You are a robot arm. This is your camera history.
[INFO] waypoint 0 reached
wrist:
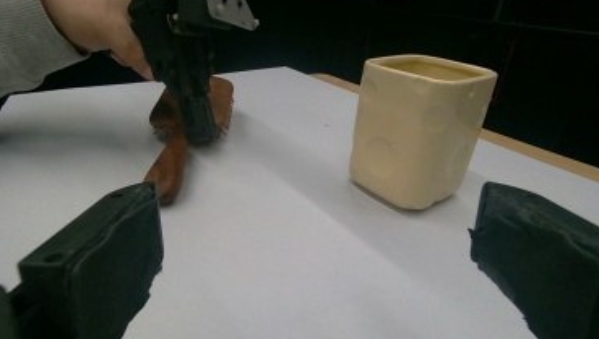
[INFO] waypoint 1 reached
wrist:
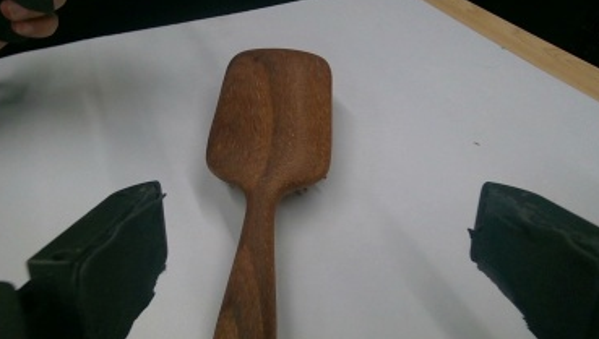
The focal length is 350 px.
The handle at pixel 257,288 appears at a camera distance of 17 centimetres.
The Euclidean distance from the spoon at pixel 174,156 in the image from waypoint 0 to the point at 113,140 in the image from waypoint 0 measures 13 centimetres.
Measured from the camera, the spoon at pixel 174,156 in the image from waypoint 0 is 30 centimetres away.
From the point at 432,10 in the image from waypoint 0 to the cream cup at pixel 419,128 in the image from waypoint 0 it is 150 centimetres.
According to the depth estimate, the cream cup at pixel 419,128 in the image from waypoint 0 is 25 centimetres from the camera.
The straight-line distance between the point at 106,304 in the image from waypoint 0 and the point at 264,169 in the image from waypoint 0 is 28 centimetres.
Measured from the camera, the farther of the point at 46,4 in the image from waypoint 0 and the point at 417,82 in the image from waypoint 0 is the point at 46,4 in the image from waypoint 0.
